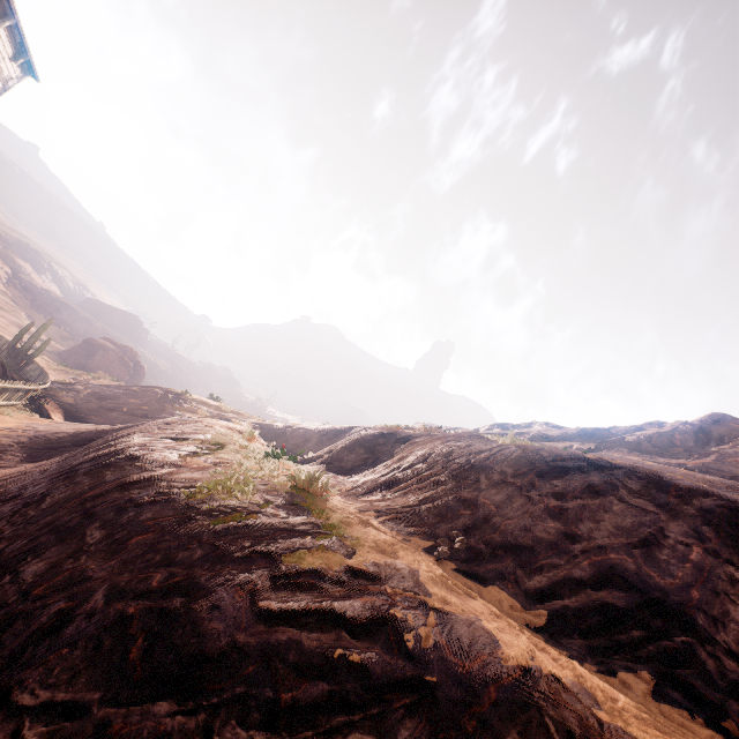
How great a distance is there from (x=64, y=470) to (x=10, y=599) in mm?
2833

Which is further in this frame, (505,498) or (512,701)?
(505,498)

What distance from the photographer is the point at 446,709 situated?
6.87ft

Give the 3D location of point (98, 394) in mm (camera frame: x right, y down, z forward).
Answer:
(-15046, 1379, 20531)

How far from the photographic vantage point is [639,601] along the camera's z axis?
13.2ft

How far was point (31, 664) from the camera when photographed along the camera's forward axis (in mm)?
2277

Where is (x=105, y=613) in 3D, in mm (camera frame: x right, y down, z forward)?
(-1821, 1686, 2551)

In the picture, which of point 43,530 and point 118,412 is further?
point 118,412

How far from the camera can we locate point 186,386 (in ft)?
244

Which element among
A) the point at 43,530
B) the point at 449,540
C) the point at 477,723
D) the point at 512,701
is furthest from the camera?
the point at 449,540

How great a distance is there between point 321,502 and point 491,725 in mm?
2755

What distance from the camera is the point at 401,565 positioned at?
130 inches

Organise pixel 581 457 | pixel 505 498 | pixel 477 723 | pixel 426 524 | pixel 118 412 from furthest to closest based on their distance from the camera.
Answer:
pixel 118 412 → pixel 581 457 → pixel 505 498 → pixel 426 524 → pixel 477 723

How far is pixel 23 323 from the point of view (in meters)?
46.6

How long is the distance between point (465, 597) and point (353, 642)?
1.21 m

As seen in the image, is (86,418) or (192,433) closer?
(192,433)

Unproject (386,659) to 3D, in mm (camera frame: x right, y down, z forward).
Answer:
(106, 1834, 2334)

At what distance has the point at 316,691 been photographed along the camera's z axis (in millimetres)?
2102

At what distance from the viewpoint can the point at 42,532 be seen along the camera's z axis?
3.59 meters

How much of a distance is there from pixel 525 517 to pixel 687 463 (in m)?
20.8

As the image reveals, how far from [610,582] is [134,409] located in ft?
72.4

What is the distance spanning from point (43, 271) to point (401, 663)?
90.8 meters

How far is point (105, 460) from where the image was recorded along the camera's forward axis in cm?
509
